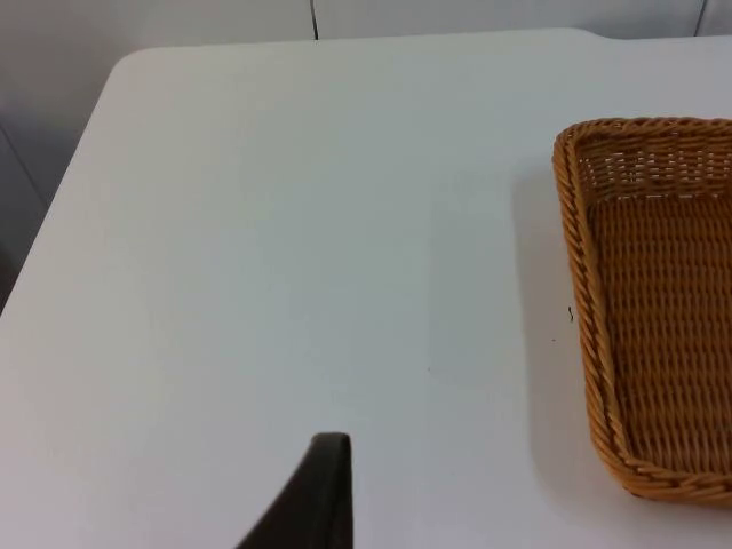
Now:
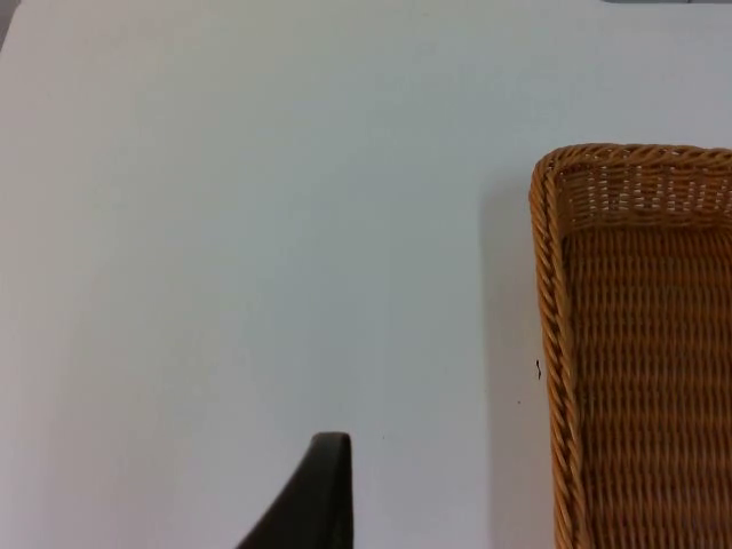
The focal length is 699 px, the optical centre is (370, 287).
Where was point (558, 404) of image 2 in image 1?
[585, 307]
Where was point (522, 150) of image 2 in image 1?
[547, 147]
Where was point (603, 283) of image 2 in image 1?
[626, 239]
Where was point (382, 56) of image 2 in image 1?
[422, 85]
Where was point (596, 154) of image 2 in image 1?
[610, 126]
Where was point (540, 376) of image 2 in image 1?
[572, 319]
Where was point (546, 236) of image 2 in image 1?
[568, 185]
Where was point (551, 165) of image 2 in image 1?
[571, 134]
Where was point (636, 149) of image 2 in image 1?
[644, 122]
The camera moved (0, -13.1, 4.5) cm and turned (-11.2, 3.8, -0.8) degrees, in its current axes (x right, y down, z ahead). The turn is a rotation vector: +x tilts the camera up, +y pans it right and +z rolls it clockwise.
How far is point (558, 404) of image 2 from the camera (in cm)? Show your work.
Match in image 1: (585, 307)
Lens distortion: small
Corrected for the turn = (585, 307) rotated by (11.2, -3.8, 0.8) degrees = (538, 173)
Parallax in y = 173 − 404 = -231 px
Pixels from centre = 173 − 287 = -114 px
Depth = (focal length × move down − pixels from centre × move ahead) / parallax = (699 × (-13.1) − (-114) × 4.5) / (-231) = (-9156.9 − (-513)) / (-231) = -8643.9 / (-231) = 37.4 cm
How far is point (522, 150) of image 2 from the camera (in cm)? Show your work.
Match in image 1: (547, 147)
Lens distortion: small
Corrected for the turn = (547, 147) rotated by (11.2, -3.8, 0.8) degrees = (510, 3)
Parallax in y = 3 − 150 = -147 px
Pixels from centre = 3 − 287 = -284 px
Depth = (focal length × move down − pixels from centre × move ahead) / parallax = (699 × (-13.1) − (-284) × 4.5) / (-147) = (-9156.9 − (-1278)) / (-147) = -7878.9 / (-147) = 53.6 cm
